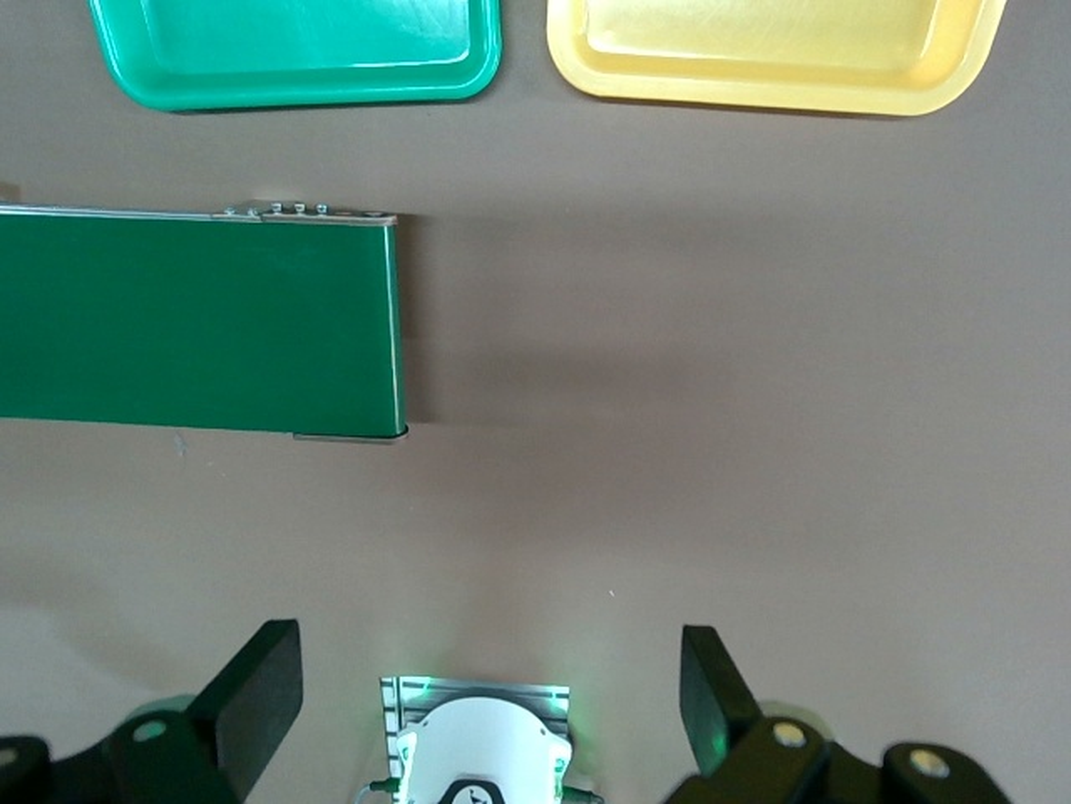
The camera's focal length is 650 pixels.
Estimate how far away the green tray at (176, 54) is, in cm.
41.3
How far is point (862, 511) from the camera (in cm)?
56.0
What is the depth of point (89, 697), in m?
0.712
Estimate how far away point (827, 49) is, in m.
0.409
